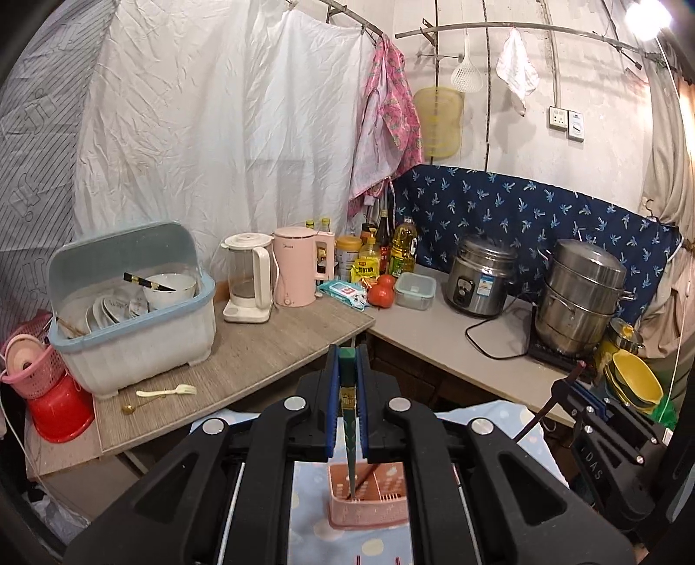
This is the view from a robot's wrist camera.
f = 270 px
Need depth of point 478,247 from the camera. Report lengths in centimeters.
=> 82.4 centimeters
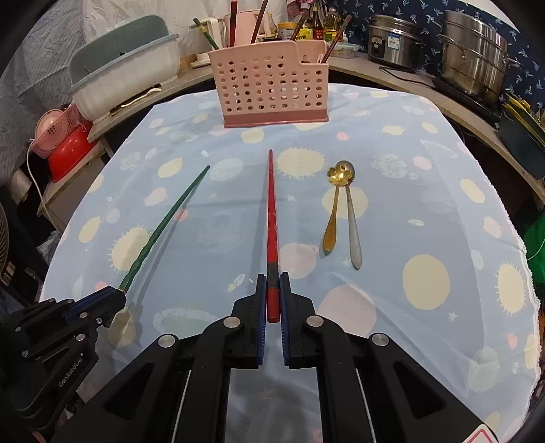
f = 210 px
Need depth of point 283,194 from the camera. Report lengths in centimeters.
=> 23.1 centimeters
